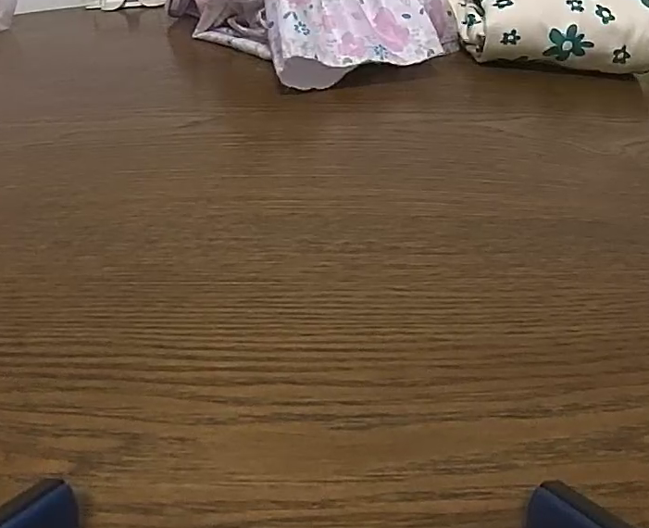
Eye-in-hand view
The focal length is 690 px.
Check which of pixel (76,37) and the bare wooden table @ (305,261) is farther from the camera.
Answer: pixel (76,37)
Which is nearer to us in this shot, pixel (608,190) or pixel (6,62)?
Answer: pixel (608,190)
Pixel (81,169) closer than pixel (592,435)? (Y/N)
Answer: N
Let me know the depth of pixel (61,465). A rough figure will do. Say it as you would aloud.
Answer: sixteen centimetres
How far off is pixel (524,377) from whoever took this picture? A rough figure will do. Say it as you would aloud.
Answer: nineteen centimetres
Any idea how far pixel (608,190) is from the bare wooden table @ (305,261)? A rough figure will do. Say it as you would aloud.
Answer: fifteen centimetres
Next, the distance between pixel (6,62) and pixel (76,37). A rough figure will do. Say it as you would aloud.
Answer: seven centimetres
